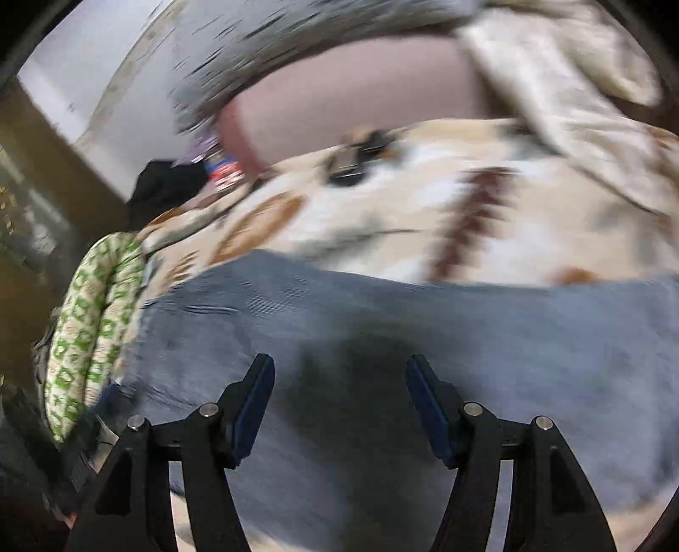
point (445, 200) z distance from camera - 22.6 cm.
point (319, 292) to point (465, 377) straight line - 13.2 cm.
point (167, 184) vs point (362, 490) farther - Point (167, 184).
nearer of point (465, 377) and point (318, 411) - Point (465, 377).
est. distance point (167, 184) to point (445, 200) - 59.3 cm.
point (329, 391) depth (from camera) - 17.6 cm.
